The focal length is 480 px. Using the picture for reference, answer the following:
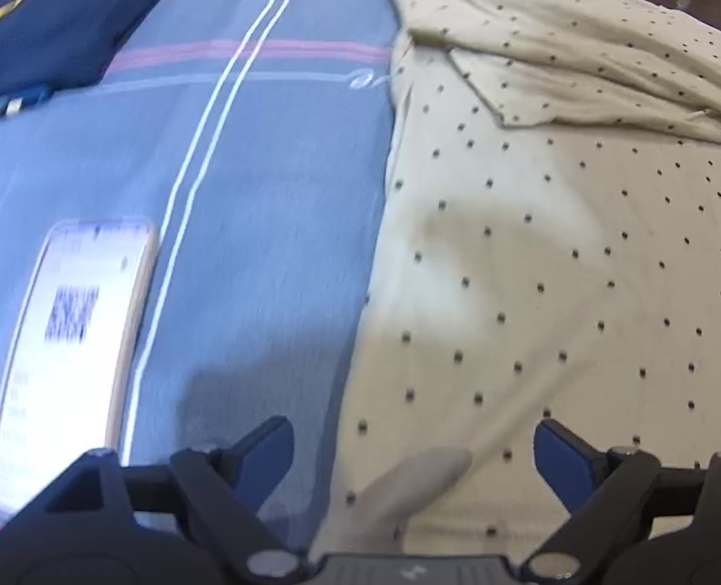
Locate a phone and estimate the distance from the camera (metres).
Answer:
[71, 345], 0.203 metres

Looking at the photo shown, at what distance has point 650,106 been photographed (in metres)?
0.306

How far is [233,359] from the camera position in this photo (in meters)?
0.207

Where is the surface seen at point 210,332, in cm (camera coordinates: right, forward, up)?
(-6.9, 21.4, -1.8)

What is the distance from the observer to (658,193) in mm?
263

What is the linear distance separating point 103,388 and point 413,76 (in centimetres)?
25.5

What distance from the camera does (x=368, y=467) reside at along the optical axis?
180 millimetres

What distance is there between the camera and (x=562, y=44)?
1.058 feet

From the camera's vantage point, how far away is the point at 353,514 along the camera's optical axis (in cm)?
17.1

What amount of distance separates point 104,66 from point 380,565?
39.0 cm

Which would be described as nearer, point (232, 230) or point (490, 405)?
point (490, 405)

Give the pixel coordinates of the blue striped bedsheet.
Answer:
(253, 166)

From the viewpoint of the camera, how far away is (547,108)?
0.956ft

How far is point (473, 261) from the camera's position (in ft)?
0.762

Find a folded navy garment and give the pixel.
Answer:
[41,29]

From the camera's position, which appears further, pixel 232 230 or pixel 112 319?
pixel 232 230

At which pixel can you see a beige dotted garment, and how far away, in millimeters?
(603, 256), 241 millimeters

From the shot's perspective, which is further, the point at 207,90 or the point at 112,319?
the point at 207,90

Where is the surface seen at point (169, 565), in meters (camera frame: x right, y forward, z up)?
(-0.028, 0.056, -0.038)

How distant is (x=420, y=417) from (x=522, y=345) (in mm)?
59

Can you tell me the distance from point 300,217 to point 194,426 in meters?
0.115
